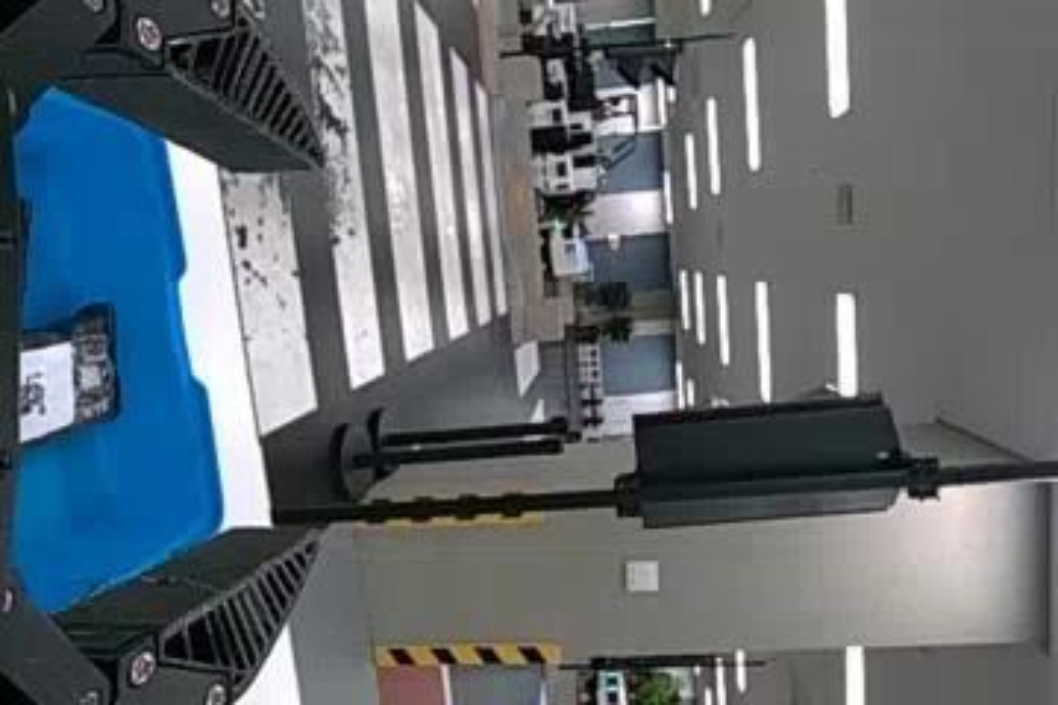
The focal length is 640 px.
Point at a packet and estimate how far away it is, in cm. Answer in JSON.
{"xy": [69, 377], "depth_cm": 39.8}
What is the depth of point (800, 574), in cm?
247.6
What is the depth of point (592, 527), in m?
2.533
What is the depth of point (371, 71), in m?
3.209
